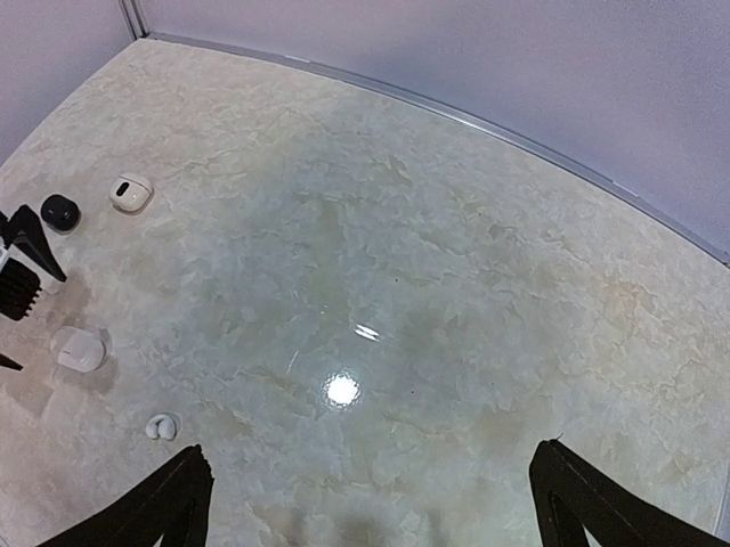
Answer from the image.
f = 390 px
### How far is the white charging case @ 130,193 laterally from where the fingertips are?
[1] left 0.263 m
[2] right 0.263 m
1

### Is moving up or moving down in the wrist cam view what aims the gripper at the white charging case @ 130,193?
[1] up
[2] down
1

### please estimate depth for the white charging case @ 130,193
[1] 0.186 m
[2] 0.529 m
[3] 0.374 m
[4] 0.264 m
3

